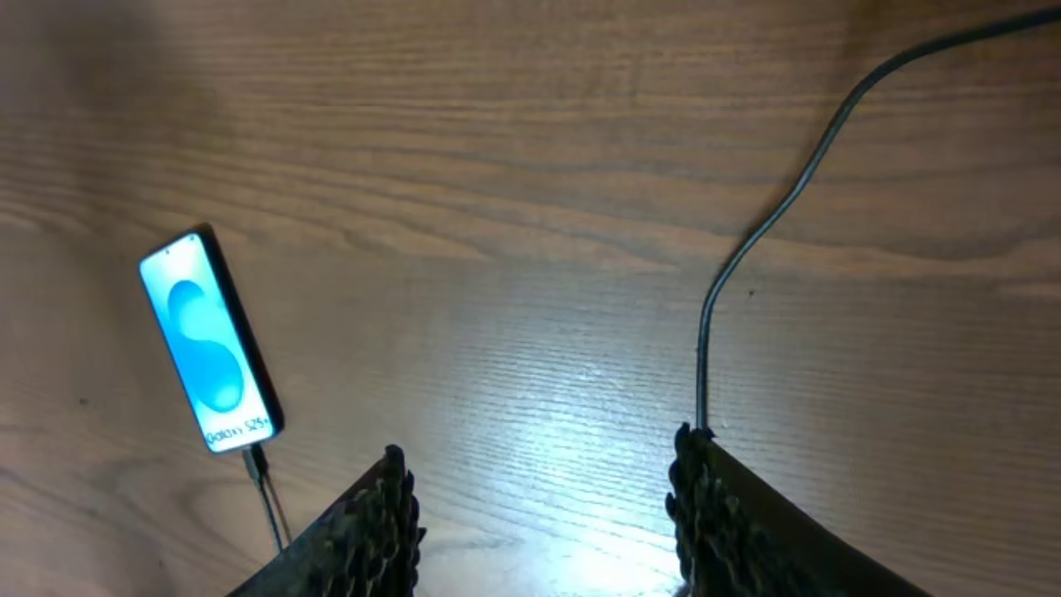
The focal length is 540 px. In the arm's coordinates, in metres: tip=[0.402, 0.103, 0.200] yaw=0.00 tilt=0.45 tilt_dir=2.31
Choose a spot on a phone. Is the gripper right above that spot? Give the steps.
Phone: pixel (189, 287)
Going straight down, the gripper lands at: (647, 324)
Gap right in the image ≈ -0.322 m
Gap up in the image ≈ 0.012 m
Image right, in the arm's axes = (cos(yaw), sin(yaw)) = (cos(0.00), sin(0.00)) = (1.000, 0.000)
Image up, in the arm's axes = (-sin(yaw), cos(yaw)) = (0.000, 1.000)
Move = gap right * image right + gap up * image up = -0.322 * (1.000, 0.000) + 0.012 * (0.000, 1.000) = (-0.322, 0.012) m
Target = tip + move = (0.402, 0.103) + (-0.322, 0.012) = (0.080, 0.115) m
Length of the move = sqrt((-0.322)^2 + 0.012^2) = 0.322 m
Lined up (within 0.02 m)? 0.322 >= 0.02, so no
